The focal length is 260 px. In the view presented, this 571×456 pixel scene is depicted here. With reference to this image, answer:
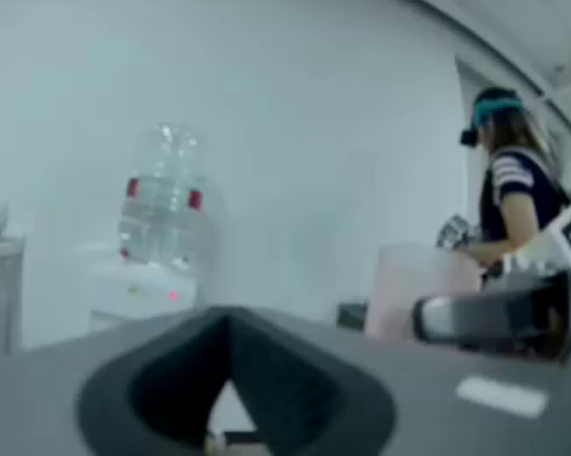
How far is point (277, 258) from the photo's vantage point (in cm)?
114.9

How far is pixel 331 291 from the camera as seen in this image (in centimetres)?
125.5

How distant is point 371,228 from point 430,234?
43.9cm

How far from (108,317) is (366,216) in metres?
1.151

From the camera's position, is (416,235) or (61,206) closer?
(61,206)

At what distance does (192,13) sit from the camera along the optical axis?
0.949 metres

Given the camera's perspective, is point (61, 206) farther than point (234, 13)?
No

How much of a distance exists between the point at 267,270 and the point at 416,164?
1.017 metres

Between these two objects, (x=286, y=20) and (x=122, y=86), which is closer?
(x=122, y=86)

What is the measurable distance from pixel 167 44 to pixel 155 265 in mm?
985

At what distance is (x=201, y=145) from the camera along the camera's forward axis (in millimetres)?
774

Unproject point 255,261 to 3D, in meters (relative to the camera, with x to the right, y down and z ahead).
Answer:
(-0.125, 0.145, 1.113)

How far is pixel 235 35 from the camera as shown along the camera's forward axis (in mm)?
1034

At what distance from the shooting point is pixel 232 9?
3.346 feet

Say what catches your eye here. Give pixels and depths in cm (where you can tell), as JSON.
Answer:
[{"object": "dispenser", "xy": [147, 295], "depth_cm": 63.9}, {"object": "cup", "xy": [411, 289]}]

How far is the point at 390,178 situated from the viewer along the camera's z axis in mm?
1360

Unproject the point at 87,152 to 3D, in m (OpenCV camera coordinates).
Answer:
(-0.793, -0.285, 0.837)

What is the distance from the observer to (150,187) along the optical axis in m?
0.663
